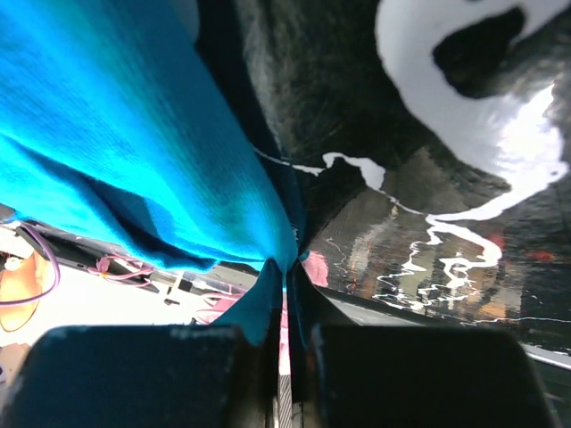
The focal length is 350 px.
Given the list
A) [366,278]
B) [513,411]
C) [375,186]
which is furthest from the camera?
[366,278]

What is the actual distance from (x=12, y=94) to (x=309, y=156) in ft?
0.168

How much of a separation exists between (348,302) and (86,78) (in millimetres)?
196

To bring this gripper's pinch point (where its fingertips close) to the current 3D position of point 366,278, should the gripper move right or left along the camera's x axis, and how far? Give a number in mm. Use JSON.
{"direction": "right", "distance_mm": 34}

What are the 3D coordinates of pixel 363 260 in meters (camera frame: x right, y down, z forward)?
(0.025, 0.015, 0.120)

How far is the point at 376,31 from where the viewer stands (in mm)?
33

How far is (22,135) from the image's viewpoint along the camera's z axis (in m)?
0.069

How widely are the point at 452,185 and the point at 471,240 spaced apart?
24 mm

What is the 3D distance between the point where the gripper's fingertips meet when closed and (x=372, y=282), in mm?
39

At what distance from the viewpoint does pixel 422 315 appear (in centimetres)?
19.8

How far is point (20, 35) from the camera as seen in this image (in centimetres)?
4.6

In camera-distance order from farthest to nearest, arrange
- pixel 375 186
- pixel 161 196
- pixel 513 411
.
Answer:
pixel 161 196 → pixel 375 186 → pixel 513 411

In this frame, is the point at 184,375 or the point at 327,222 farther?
the point at 327,222

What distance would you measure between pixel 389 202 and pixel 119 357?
0.053 metres

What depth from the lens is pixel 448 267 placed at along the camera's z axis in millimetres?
98

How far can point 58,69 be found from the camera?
0.164 feet

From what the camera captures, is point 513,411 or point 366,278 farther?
point 366,278

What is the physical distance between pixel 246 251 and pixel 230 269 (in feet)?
0.502

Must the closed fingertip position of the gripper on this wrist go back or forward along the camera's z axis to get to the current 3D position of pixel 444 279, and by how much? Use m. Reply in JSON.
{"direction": "back", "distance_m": 0.039}

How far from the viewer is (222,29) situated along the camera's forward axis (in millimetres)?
38

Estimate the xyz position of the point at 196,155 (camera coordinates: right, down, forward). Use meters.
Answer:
(-0.016, -0.011, 0.061)

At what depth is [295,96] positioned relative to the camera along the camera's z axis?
45 millimetres

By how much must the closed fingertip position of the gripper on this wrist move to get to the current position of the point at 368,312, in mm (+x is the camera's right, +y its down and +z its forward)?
(53, 41, 73)

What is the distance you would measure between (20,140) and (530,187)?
9.3 cm

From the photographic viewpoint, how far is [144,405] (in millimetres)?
30

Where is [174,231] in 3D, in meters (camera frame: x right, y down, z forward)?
(-0.037, 0.004, 0.114)

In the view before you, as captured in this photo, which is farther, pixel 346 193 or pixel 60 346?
pixel 346 193
